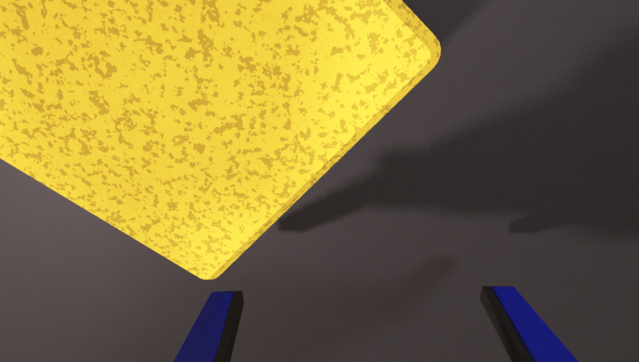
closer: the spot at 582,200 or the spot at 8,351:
spot at 582,200
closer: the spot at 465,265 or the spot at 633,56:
spot at 633,56
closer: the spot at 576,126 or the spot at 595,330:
spot at 576,126
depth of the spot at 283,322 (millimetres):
150
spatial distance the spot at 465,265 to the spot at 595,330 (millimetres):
63
